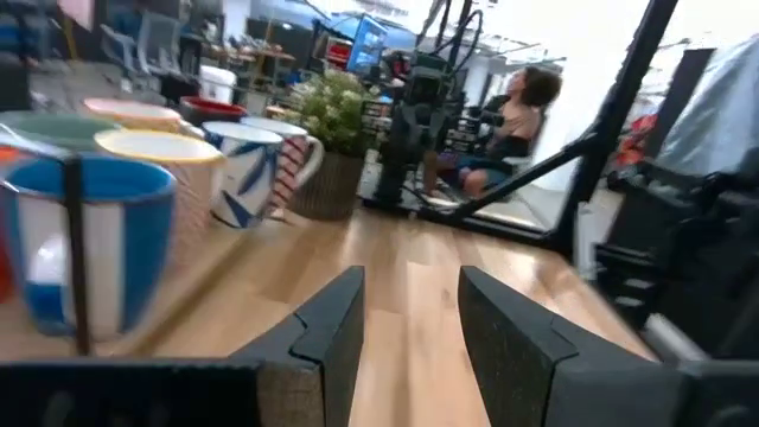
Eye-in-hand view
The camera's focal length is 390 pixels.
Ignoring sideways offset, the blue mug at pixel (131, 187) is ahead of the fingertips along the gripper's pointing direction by 167mm.
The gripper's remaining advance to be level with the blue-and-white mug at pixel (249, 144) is 302mm.
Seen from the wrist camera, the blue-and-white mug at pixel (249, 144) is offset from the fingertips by 149mm to the left.
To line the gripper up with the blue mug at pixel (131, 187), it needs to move 191mm to the left.
